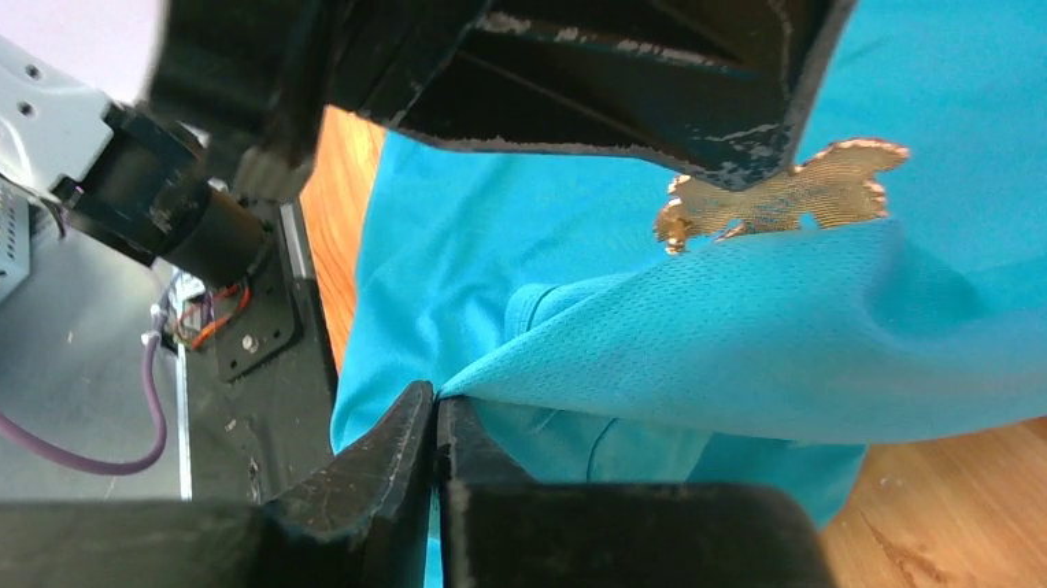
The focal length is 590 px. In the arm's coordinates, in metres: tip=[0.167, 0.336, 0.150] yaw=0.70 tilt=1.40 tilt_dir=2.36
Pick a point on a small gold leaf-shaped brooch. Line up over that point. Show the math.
Small gold leaf-shaped brooch: pixel (831, 188)
Spot straight below the gripper: (597, 499)
Gap right in the picture ~ 0.094 m
Gap up in the picture ~ 0.023 m
Picture right, in the arm's axes = (cos(yaw), sin(yaw)) = (cos(0.70), sin(0.70)) = (0.765, 0.644)
Picture up, in the arm's axes = (-sin(yaw), cos(yaw)) = (-0.644, 0.765)
Move = gap right * picture right + gap up * picture up = 0.094 * (0.765, 0.644) + 0.023 * (-0.644, 0.765) = (0.057, 0.078) m
Target = tip + move = (0.167, 0.336) + (0.057, 0.078) = (0.224, 0.414) m
Length of the move = sqrt(0.057**2 + 0.078**2) = 0.097 m
Lined up to begin with (within 0.02 m)? 0.097 >= 0.02, so no
